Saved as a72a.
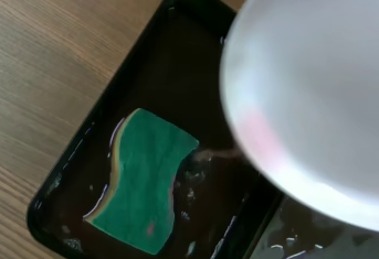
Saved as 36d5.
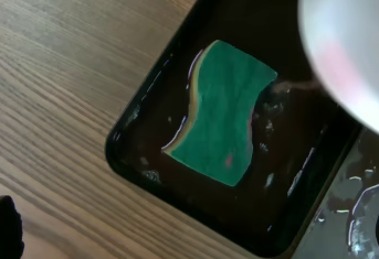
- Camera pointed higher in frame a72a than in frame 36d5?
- yes
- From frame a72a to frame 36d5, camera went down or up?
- down
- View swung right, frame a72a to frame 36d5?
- no
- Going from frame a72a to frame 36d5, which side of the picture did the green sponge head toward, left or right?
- right
